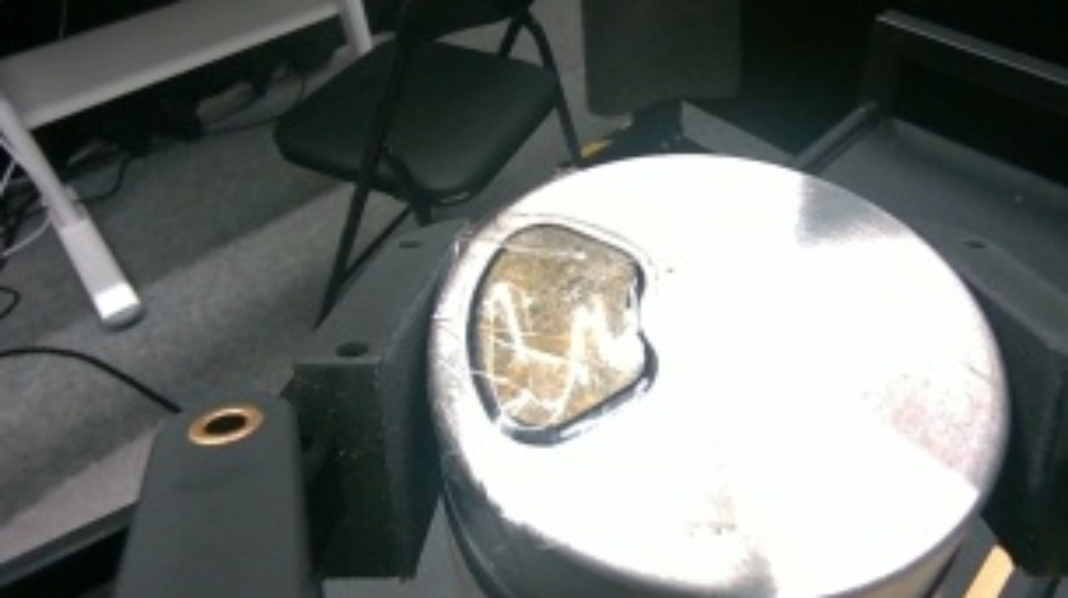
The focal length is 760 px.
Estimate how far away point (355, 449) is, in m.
0.074
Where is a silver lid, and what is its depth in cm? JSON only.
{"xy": [719, 386], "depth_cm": 7.5}
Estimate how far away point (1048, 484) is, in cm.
7.5
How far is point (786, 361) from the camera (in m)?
0.077
